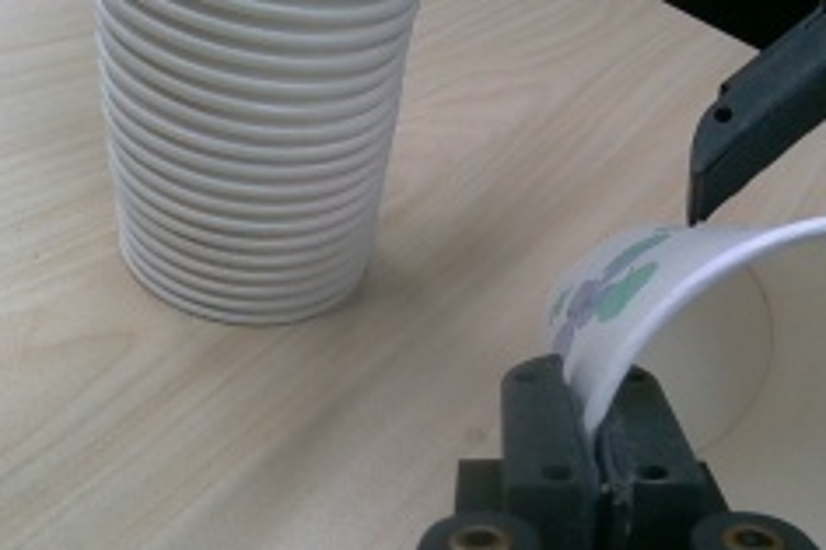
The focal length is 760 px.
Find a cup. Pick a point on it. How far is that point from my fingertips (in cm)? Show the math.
Where the fingertips would meet: pixel (565, 422), depth ≈ 11.4 cm
Cup: pixel (250, 40), depth ≈ 15.4 cm
Ahead = object depth − fingertip depth = 15.4 − 11.4 = 4.0 cm
Right of the fingertips ≈ -6.1 cm
Down from the fingertips ≈ -7.5 cm
Total distance = √(ahead² + right² + down²) = √(4.0² + (-6.1)² + (-7.5)²) = 10.5 cm
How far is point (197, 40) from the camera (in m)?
0.15
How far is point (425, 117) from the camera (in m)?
0.32
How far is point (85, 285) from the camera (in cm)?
20.6
